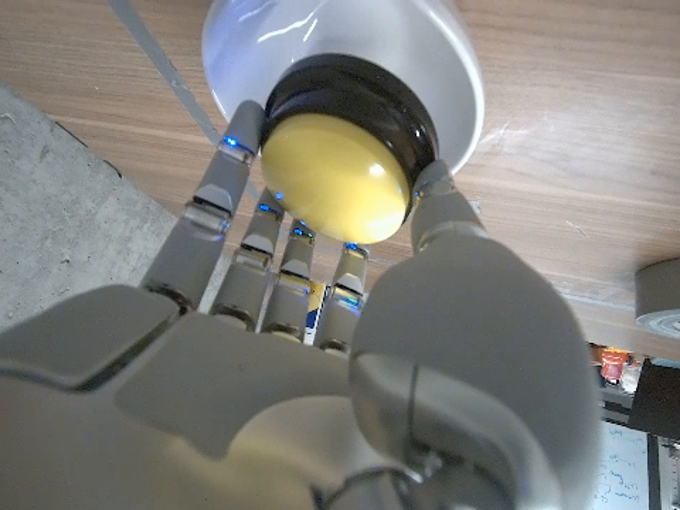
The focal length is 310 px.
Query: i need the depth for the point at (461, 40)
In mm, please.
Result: 120 millimeters
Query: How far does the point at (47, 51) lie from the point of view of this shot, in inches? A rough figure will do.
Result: 11 inches
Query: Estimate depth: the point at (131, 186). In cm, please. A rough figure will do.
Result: 50 centimeters
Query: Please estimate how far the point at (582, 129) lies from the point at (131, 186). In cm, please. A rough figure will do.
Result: 57 centimeters
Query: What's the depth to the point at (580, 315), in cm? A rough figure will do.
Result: 54 centimeters
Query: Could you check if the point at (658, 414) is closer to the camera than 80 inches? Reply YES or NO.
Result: YES
